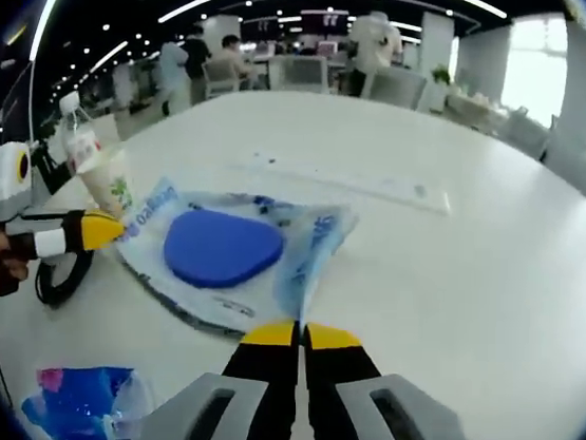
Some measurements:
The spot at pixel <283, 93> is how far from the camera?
29.6in from the camera.
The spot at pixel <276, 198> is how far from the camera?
9.2in from the camera.
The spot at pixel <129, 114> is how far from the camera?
138.0in from the camera.
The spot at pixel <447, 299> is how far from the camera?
5.3in from the camera.
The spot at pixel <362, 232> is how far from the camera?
7.6in from the camera.
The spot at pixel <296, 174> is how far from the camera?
10.6in from the camera.
